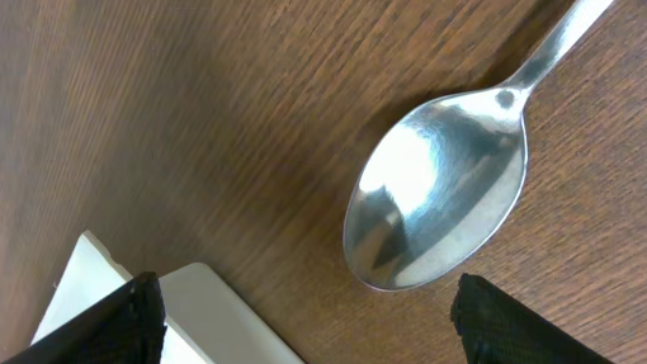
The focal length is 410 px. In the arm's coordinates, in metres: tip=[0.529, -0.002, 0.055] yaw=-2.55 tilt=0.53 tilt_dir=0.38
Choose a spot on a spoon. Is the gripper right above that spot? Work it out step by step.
Spoon: at (439, 187)
Spot straight below the gripper: (366, 226)
Gap right in the image ≈ 0.019 m
Gap up in the image ≈ 0.015 m
Image right, in the arm's axes = (cos(yaw), sin(yaw)) = (cos(-2.55), sin(-2.55)) = (-0.830, -0.558)
Image up, in the arm's axes = (-sin(yaw), cos(yaw)) = (0.558, -0.830)
Move = gap right × image right + gap up × image up = 0.019 × (-0.830, -0.558) + 0.015 × (0.558, -0.830) = (-0.007, -0.023) m
Target = tip + move = (0.529, -0.002) + (-0.007, -0.023) = (0.522, -0.025) m
Length of the move = √((-0.007)² + (-0.023)²) = 0.024 m
Lined up (within 0.02 m)? 0.024 ≥ 0.02, so no
